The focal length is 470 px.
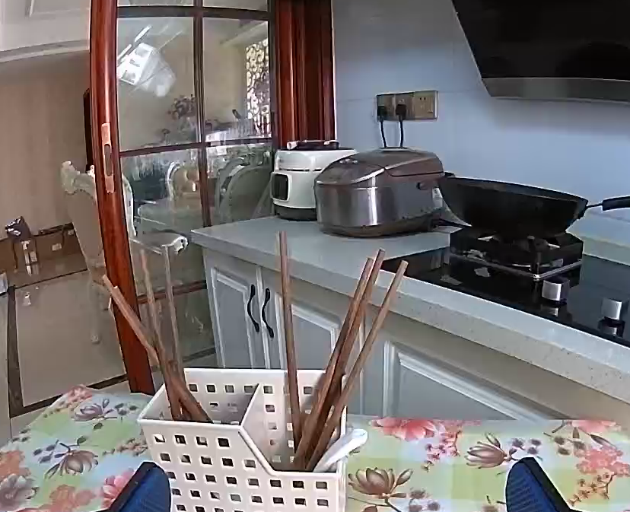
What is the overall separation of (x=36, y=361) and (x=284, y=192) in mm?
2066

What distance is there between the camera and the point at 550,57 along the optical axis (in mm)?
892

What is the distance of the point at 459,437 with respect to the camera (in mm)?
499

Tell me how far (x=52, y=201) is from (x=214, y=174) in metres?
4.644

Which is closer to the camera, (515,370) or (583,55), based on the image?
(515,370)

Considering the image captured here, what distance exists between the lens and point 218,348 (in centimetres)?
153.3

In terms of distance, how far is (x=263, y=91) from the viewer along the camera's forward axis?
1734mm

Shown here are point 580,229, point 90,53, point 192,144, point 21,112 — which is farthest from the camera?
point 21,112

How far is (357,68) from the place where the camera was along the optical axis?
160.5cm

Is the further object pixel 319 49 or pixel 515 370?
pixel 319 49

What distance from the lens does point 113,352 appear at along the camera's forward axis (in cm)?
255.4

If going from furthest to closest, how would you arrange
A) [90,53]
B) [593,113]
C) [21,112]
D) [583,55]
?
[21,112], [90,53], [593,113], [583,55]

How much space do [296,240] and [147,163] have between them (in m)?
0.653

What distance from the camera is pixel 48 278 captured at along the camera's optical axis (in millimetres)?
4432

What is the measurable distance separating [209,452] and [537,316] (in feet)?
1.648

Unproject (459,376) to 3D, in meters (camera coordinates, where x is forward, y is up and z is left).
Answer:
(0.701, -0.187, -0.230)

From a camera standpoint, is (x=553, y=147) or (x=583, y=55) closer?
(x=583, y=55)

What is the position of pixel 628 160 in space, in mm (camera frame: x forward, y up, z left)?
(901, 255, -712)

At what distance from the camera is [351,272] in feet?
2.894

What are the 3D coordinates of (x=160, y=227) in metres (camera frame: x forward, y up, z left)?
(1.573, 0.113, 0.531)

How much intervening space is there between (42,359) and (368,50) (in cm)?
248.2

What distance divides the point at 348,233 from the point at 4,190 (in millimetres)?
5324

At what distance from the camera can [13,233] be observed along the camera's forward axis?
4.915m
